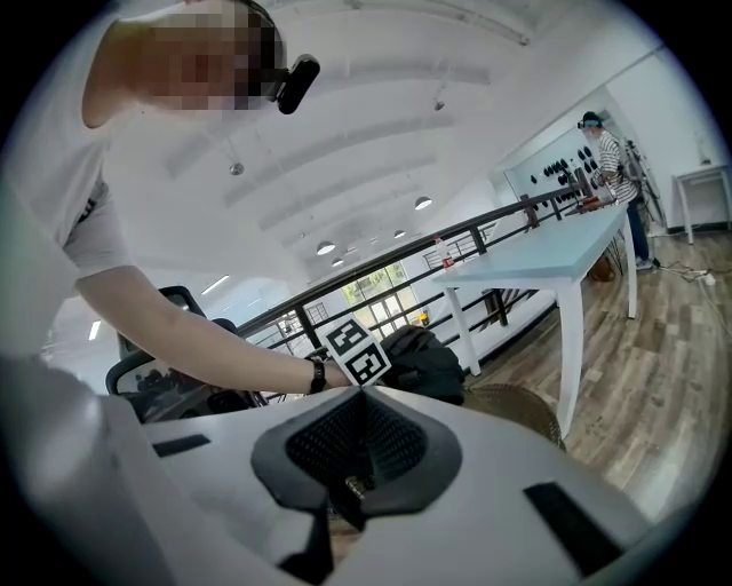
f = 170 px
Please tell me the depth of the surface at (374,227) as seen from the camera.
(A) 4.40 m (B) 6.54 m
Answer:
B
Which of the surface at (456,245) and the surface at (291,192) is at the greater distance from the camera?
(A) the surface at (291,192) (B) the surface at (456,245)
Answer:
B
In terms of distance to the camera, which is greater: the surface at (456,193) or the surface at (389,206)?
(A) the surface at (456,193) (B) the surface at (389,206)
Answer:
B
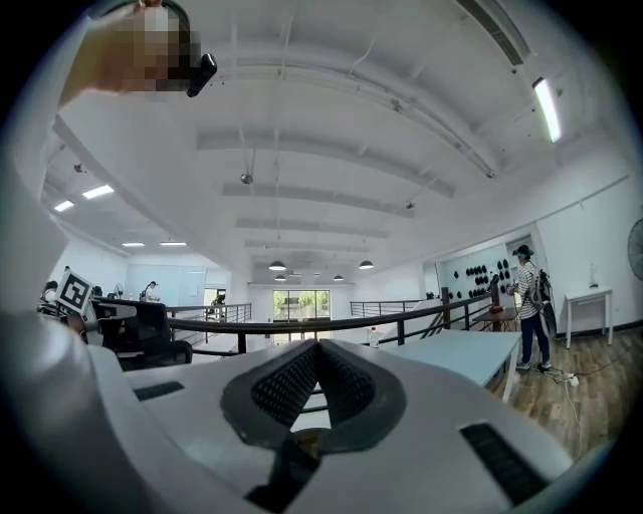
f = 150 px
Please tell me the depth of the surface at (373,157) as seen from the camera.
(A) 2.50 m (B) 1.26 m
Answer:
A
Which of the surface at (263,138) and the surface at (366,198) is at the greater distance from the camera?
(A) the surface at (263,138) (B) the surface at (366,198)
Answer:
B
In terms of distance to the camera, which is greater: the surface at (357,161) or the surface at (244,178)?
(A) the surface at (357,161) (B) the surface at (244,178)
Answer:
A
